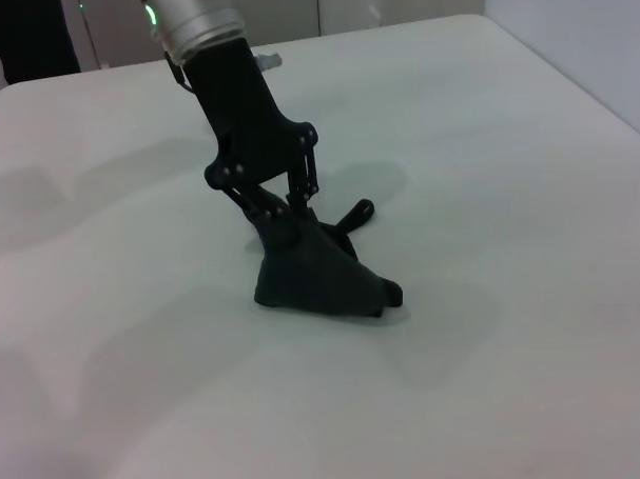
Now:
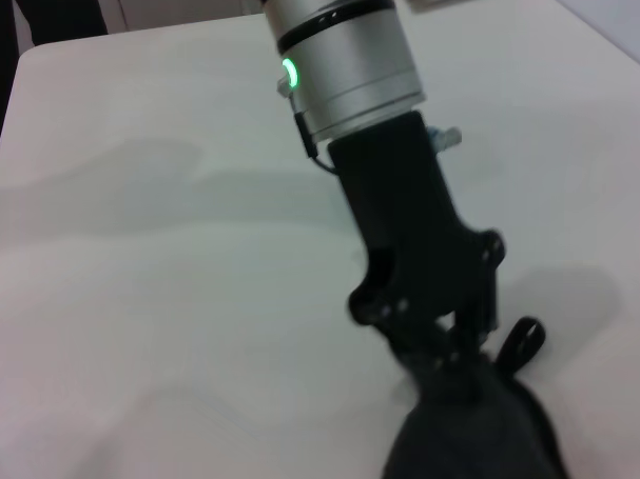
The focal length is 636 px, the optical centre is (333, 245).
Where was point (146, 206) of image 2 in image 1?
[122, 238]
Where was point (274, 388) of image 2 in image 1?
[251, 409]
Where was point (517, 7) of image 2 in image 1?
[473, 41]
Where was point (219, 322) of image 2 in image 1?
[196, 347]
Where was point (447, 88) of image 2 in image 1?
[410, 119]
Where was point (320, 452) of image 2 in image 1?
[295, 467]
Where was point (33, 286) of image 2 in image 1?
[13, 319]
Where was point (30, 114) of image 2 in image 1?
[6, 151]
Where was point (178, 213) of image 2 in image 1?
[154, 243]
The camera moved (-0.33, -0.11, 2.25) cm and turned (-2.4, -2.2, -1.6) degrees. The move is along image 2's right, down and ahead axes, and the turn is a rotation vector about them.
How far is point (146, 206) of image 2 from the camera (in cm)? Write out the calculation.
Same point in image 1: (122, 238)
Lens distortion: small
Without the rotation = (122, 238) rotated by (2.4, 2.2, 1.6) degrees = (149, 206)
Disparity in x = 149 − 146 = 3 px, too small to triangulate
Depth ≈ 48.1 cm
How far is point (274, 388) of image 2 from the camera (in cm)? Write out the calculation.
Same point in image 1: (251, 409)
Lens distortion: small
Without the rotation = (251, 409) rotated by (2.4, 2.2, 1.6) degrees = (272, 378)
Disparity in y = 378 − 388 = -10 px
Pixels from centre = 378 − 245 = 133 px
Depth = (focal length × move down − pixels from centre × move ahead) ÷ disparity = (636 × (-0.11) − 133 × 2.25) ÷ (-10) = (-69.96 − 299.25) ÷ (-10) = -369.21 ÷ (-10) = 36.9 cm
